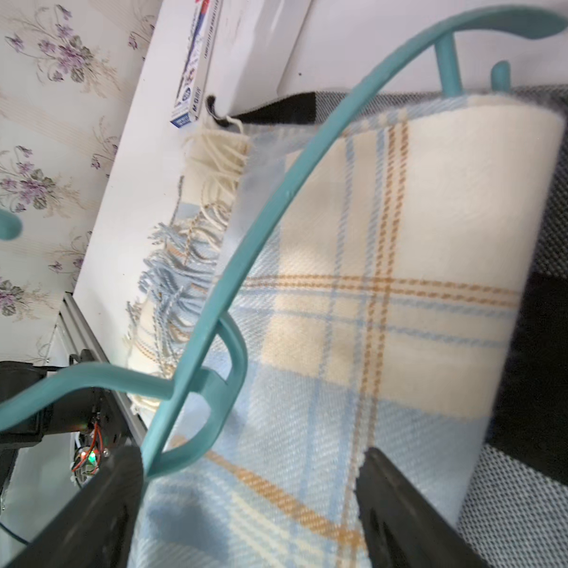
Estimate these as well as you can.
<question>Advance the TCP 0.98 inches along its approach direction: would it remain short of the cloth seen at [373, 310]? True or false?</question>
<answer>true</answer>
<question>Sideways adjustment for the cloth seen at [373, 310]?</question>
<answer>right by 57 millimeters</answer>
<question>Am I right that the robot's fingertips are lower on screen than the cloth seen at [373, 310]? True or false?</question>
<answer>true</answer>
